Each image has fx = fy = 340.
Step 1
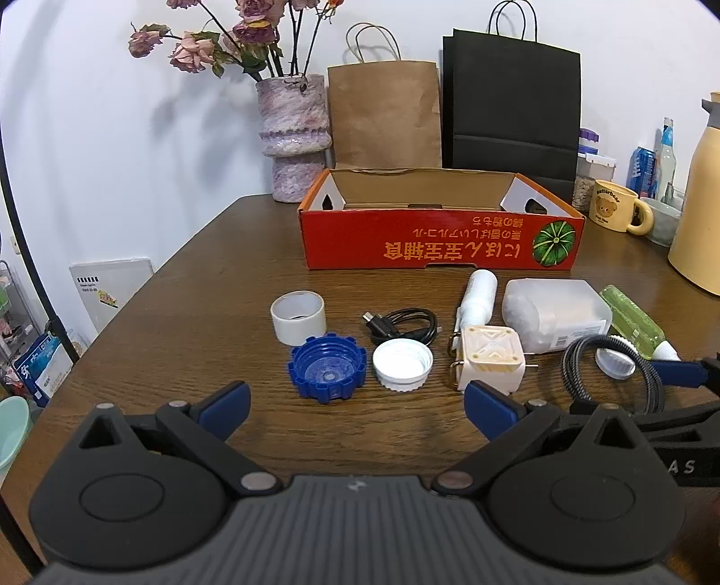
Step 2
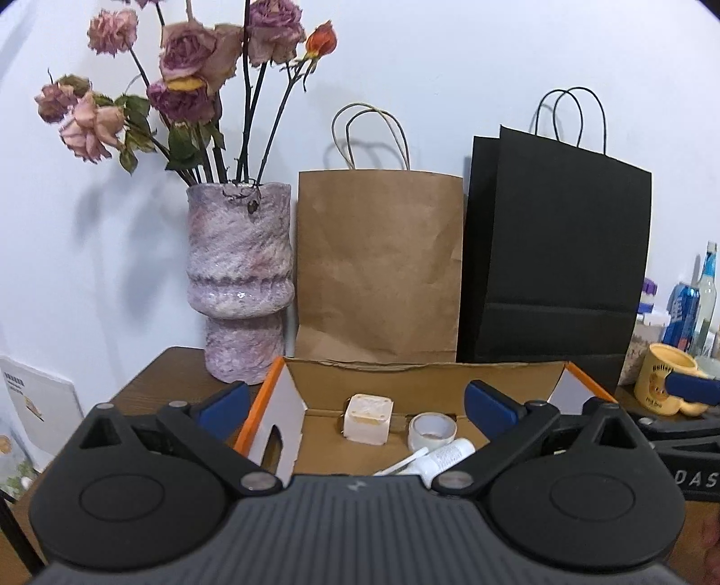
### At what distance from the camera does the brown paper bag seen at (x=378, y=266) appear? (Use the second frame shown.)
about 39.2 centimeters

